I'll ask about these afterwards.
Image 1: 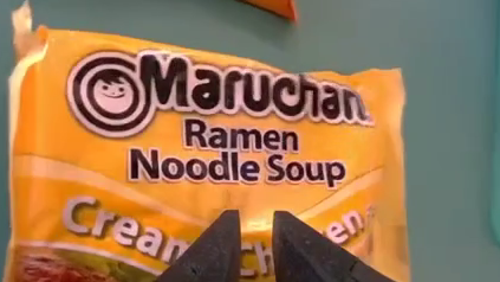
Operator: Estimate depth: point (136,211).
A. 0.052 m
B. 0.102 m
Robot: B. 0.102 m
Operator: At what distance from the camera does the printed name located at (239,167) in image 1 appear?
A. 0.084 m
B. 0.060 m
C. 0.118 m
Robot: C. 0.118 m
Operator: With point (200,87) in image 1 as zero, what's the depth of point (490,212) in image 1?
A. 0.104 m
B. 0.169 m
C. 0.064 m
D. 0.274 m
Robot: A. 0.104 m
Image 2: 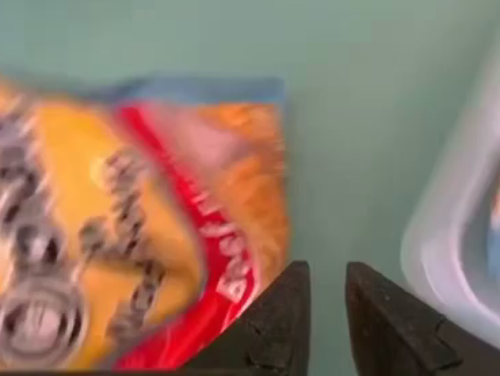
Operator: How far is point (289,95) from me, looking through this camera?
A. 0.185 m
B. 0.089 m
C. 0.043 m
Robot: A. 0.185 m
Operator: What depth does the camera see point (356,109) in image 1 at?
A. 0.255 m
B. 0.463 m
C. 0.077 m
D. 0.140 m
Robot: D. 0.140 m
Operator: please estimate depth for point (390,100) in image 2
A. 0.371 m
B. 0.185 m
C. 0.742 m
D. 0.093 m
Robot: B. 0.185 m
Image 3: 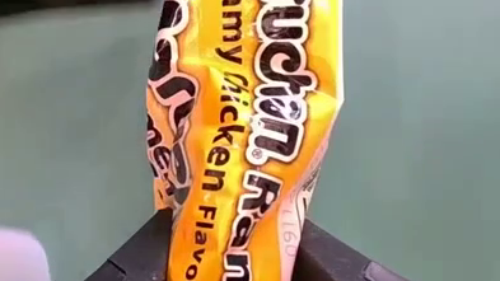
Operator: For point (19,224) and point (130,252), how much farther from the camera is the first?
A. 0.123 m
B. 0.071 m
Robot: A. 0.123 m
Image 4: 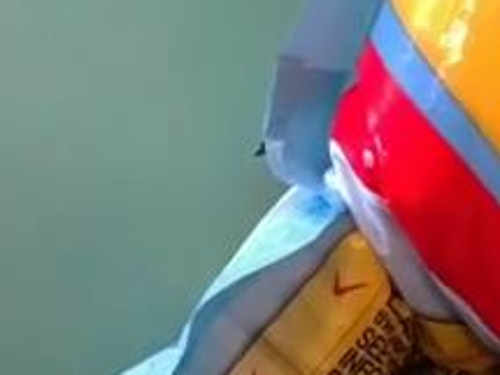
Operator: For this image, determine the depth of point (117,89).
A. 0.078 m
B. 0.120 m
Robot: B. 0.120 m
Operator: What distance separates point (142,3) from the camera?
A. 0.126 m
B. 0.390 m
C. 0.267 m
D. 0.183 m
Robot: A. 0.126 m
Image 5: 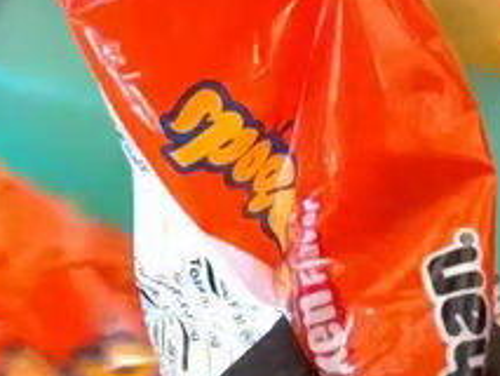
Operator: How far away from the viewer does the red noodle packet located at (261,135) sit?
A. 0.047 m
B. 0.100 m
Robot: B. 0.100 m
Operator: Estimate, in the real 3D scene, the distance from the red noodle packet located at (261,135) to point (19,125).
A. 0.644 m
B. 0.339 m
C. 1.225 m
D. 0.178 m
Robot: D. 0.178 m
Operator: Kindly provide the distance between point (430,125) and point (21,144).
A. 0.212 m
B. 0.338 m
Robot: A. 0.212 m
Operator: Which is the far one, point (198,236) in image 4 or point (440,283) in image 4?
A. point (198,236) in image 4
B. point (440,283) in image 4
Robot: A. point (198,236) in image 4
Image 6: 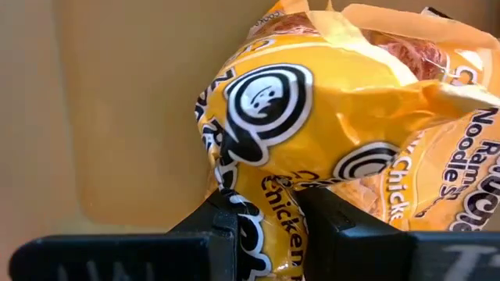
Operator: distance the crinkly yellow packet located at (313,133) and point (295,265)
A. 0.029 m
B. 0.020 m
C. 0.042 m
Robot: C. 0.042 m
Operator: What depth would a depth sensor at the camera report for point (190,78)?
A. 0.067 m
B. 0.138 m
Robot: B. 0.138 m
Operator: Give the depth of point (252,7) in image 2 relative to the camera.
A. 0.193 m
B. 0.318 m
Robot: A. 0.193 m
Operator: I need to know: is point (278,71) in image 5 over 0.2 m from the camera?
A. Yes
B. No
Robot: B. No
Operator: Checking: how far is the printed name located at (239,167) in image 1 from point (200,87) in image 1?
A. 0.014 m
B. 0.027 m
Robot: B. 0.027 m
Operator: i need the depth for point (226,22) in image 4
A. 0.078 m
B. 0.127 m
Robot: B. 0.127 m
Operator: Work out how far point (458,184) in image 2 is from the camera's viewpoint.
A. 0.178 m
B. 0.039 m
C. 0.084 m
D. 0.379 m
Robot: A. 0.178 m
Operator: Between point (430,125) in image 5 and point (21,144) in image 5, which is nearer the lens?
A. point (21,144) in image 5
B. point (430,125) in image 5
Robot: B. point (430,125) in image 5
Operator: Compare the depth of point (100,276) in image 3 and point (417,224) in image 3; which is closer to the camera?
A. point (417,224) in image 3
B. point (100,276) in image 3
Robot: B. point (100,276) in image 3
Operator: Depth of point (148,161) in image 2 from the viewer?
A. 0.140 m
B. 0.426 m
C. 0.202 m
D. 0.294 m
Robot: A. 0.140 m
